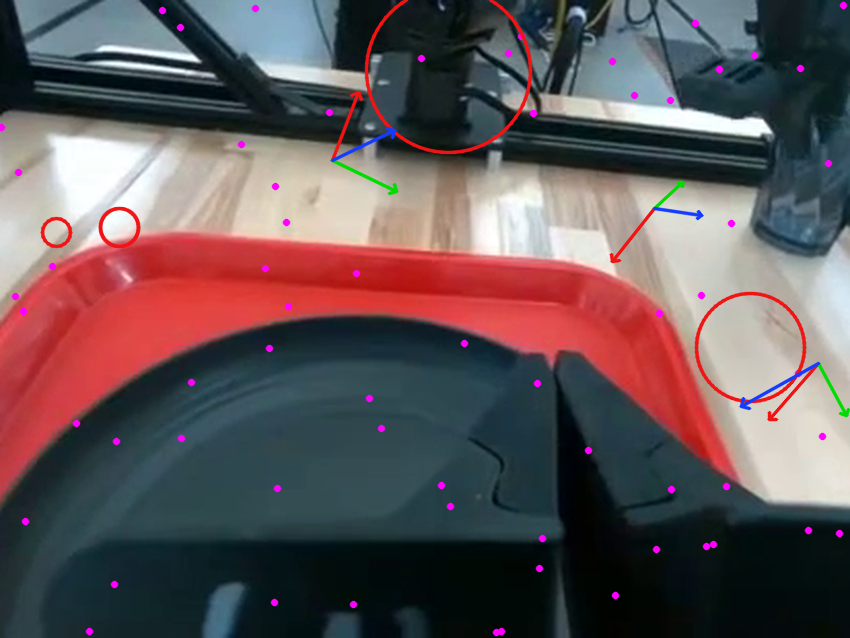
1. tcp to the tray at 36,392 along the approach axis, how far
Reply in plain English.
It's 0.182 metres.
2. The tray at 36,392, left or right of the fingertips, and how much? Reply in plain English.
I'd say 0.221 metres left.
